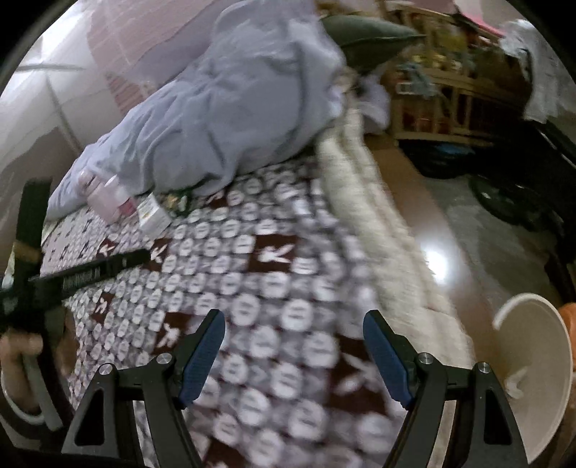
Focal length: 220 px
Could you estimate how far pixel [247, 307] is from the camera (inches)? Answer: 7.7 inches
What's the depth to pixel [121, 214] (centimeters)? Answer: 45.6 centimeters
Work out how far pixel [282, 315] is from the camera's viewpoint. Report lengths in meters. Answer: 0.183 meters
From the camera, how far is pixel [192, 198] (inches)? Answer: 13.5 inches
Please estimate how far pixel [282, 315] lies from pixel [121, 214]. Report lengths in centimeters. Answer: 53.9 centimeters
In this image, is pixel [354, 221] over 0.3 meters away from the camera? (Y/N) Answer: N
